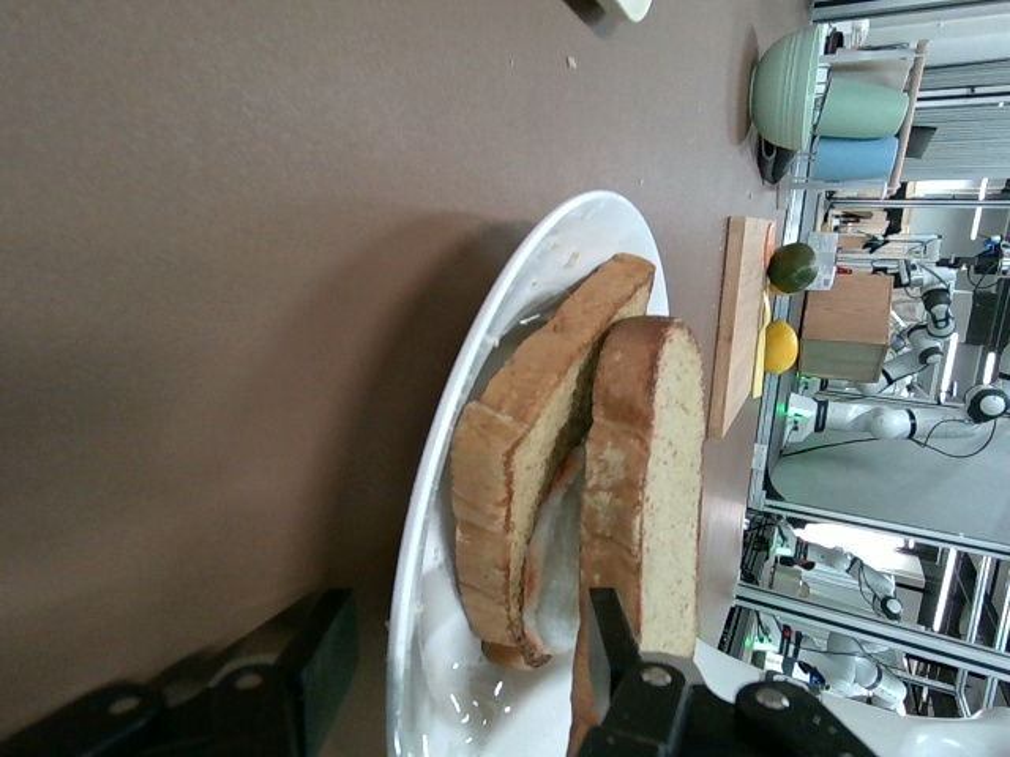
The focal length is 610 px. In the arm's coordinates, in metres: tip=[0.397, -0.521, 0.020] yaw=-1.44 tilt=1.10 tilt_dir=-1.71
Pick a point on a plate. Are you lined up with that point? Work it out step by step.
Plate: at (453, 705)
Where the gripper would land, going straight down: (389, 587)
Gap right in the picture ≈ 0.011 m
Gap up in the picture ≈ -0.048 m
Picture right, in the arm's axes = (cos(yaw), sin(yaw)) = (cos(-1.44), sin(-1.44)) = (0.130, -0.991)
Picture up, in the arm's axes = (-sin(yaw), cos(yaw)) = (0.991, 0.130)
Move = gap right × picture right + gap up × picture up = 0.011 × (0.130, -0.991) + (-0.048) × (0.991, 0.130) = (-0.046, -0.017) m
New position = tip + move = (0.397, -0.521) + (-0.046, -0.017) = (0.351, -0.538) m
Distance to move = √((-0.046)² + (-0.017)²) = 0.049 m
Lined up (within 0.02 m)? 0.049 ≥ 0.02, so no
